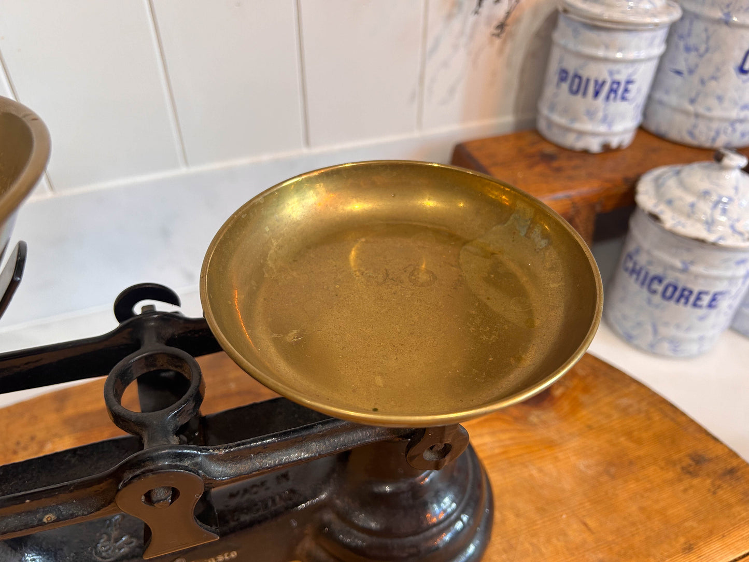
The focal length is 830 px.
I need the length of the brass pan rim seen at <385, 417>.
Approximately 193 mm.
Where along the depth axis is the brass pan rim seen at <385, 417>, counting from the camera?
Approximately 397 mm.
40 mm of clearance, enough for the metal pivot ring seen at <159, 418>?
No.
From this vantage point, how far off is the second brass pan seen at <401, 293>?
Approximately 511 mm.
